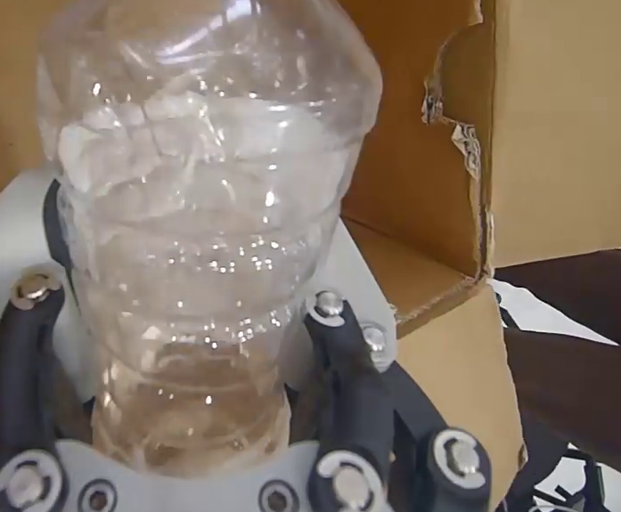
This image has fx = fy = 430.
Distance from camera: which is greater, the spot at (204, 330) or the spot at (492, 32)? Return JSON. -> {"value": "spot at (492, 32)"}
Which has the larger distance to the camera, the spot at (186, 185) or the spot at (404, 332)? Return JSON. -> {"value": "spot at (404, 332)"}
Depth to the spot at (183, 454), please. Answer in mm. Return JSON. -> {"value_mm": 93}
